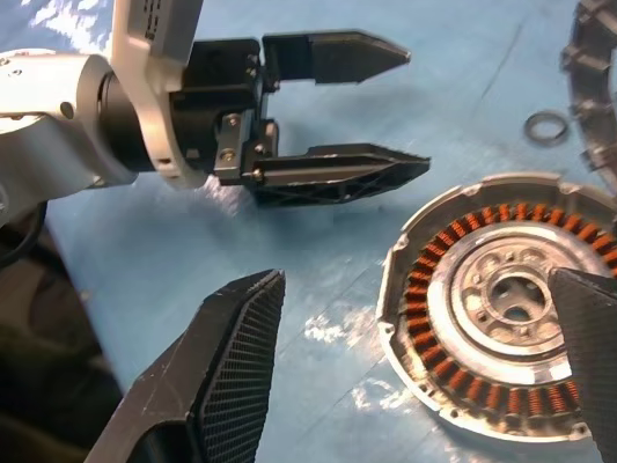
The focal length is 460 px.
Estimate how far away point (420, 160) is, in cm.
18.8
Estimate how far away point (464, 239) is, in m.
0.174
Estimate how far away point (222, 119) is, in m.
0.188
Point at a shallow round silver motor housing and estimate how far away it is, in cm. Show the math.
Pixel: (471, 338)
Endpoints: (435, 412), (599, 192)
Apparent size = √((599 − 435)² + (412 − 192)²) = 274 px
Actual size ≈ 9.4 cm
Distance = focal length × actual size ÷ apparent size = 460 × 9.4 ÷ 274 = 15.8 cm
